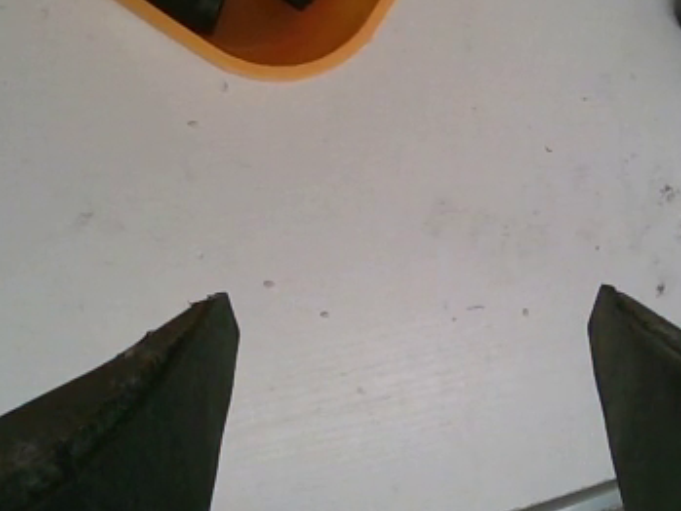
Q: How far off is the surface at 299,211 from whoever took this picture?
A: 36.2 cm
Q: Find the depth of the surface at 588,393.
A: 43.7 cm
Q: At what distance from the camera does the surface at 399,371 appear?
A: 39.3 cm
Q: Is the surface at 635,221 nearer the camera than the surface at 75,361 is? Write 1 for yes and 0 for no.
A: 0
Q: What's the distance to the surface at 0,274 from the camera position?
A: 32.1 cm
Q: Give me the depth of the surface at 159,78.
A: 33.0 cm
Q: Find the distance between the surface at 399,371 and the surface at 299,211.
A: 9.8 cm
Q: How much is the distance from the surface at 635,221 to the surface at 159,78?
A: 27.4 cm
